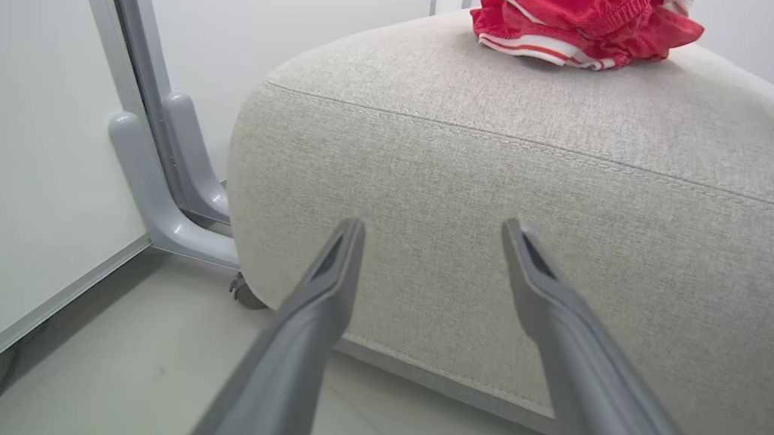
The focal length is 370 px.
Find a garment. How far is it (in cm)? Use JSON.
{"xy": [585, 4], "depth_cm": 24.7}
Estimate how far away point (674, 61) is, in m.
0.334
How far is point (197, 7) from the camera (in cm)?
48.1
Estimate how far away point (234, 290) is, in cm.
52.7
